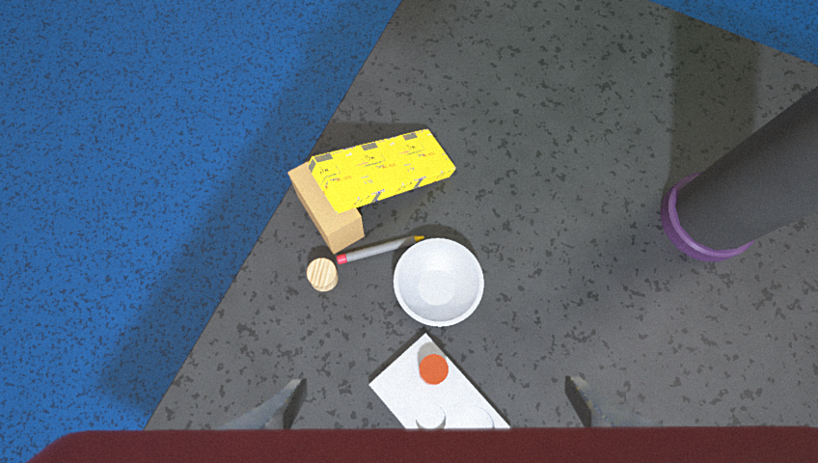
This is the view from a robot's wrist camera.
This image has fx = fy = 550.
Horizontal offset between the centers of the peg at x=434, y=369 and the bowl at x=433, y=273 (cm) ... 8 cm
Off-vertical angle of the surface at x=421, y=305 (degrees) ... 46 deg
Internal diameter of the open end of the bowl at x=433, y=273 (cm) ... 7 cm
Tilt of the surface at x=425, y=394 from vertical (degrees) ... 90 deg
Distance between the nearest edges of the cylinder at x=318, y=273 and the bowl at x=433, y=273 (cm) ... 5 cm
